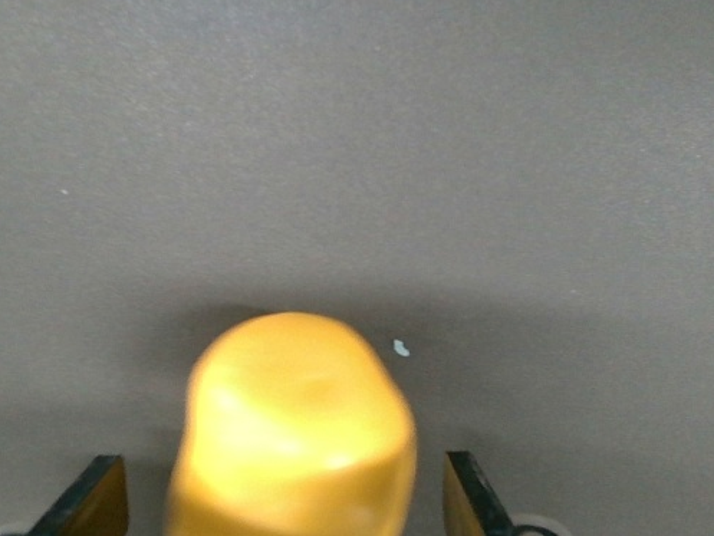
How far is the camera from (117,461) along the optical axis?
141 millimetres

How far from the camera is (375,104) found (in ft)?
0.578

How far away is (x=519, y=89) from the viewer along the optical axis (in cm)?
18.1

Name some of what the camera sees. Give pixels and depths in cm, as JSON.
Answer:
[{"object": "potato", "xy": [290, 467], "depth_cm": 13.1}]

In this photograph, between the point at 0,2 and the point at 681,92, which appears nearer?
the point at 0,2

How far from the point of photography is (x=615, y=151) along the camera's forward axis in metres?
0.187

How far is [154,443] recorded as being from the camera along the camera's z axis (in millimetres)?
181

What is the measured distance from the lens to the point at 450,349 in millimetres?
189

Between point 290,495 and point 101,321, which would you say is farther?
point 101,321

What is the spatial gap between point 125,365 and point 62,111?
0.082 m

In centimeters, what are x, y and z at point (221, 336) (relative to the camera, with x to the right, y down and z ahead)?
(-4.4, 2.3, 17.9)

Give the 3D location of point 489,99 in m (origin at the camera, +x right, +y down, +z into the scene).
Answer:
(0.042, -0.053, 0.180)

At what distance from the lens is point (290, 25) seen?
0.170 metres

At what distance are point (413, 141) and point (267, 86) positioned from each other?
0.159 feet

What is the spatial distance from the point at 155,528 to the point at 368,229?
12.5cm

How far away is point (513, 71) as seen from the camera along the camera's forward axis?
180 millimetres

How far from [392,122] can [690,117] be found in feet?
0.323

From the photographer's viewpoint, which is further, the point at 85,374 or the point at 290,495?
the point at 85,374
